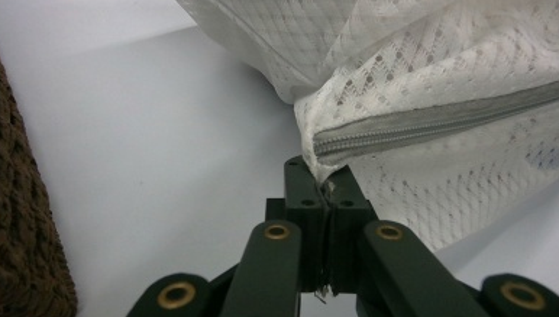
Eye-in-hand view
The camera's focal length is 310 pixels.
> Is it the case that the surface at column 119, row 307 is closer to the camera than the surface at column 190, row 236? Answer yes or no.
yes
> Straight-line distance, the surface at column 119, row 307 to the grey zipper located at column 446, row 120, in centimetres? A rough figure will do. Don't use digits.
fifteen centimetres
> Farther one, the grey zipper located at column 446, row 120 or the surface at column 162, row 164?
the surface at column 162, row 164
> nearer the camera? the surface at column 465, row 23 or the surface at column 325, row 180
the surface at column 325, row 180
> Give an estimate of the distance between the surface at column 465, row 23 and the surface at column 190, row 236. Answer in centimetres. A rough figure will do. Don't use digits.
fifteen centimetres
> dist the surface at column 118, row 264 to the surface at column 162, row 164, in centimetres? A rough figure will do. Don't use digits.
six centimetres
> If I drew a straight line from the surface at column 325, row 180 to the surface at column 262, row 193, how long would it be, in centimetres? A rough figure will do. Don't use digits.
seven centimetres
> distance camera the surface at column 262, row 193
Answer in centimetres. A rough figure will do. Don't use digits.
seventeen centimetres
